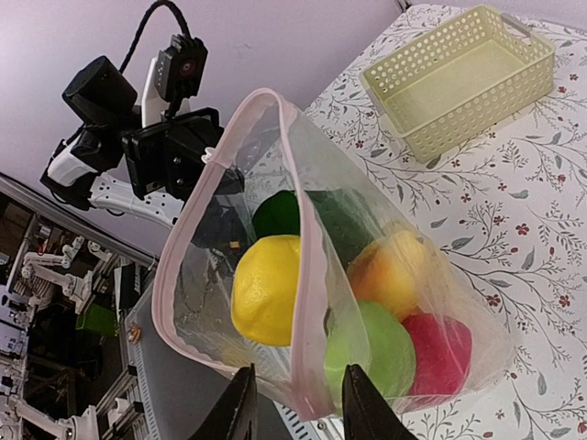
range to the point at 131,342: 28.7 inches
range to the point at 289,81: 28.7 inches
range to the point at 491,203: 14.1 inches
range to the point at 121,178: 23.4 inches
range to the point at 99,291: 44.5 inches
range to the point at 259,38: 25.1 inches
